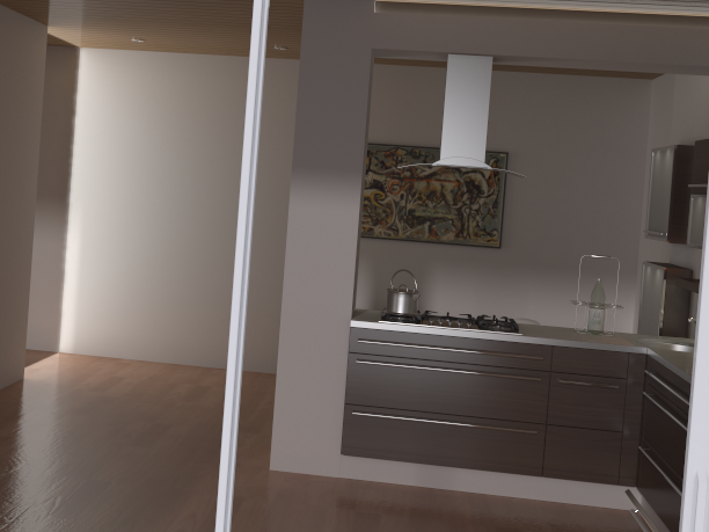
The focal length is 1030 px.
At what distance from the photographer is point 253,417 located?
23.5ft

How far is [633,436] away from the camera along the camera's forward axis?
5726mm

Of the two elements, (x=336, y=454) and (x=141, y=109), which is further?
(x=141, y=109)

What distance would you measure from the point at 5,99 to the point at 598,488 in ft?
14.9

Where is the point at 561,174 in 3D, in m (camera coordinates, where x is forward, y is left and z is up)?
(8.63, -1.70, 0.76)

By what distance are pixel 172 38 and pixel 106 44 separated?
3.03ft

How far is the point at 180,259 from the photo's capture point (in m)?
8.86

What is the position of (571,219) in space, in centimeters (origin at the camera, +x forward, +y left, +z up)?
(865, -178, 39)

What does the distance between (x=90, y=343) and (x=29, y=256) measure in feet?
5.00

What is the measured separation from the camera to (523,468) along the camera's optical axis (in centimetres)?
577

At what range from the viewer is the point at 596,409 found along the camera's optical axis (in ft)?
18.8

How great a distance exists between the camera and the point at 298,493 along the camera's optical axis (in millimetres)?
5546

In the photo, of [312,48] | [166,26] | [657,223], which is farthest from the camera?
[166,26]

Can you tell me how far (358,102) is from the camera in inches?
227

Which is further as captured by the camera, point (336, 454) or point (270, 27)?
point (270, 27)

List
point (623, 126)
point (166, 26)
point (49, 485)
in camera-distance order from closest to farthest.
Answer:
point (49, 485) < point (166, 26) < point (623, 126)

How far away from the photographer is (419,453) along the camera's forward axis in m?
5.80

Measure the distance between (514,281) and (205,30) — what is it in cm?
333

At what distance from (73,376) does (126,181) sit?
5.97 ft

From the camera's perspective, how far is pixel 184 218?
883 cm

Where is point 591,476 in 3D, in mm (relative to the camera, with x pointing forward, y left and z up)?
(5754, -1268, -1131)

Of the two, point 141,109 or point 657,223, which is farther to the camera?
point 141,109

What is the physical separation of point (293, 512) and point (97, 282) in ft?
14.2
